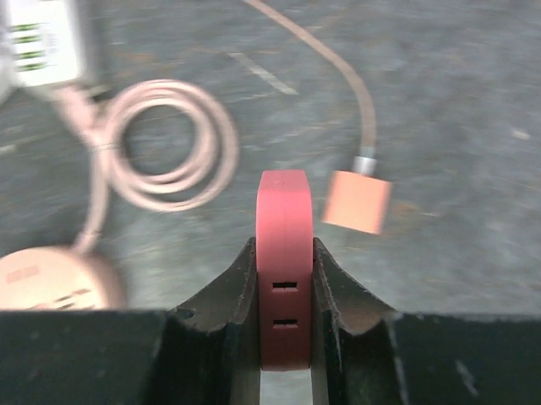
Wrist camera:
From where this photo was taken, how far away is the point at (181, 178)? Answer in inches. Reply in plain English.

Seen from the camera, the point at (181, 178) lies at a depth of 11.8 in.

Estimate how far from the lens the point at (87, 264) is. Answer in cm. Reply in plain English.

The z-distance from the camera to the point at (87, 264) is 27.9 cm.

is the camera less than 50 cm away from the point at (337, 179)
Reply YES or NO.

YES

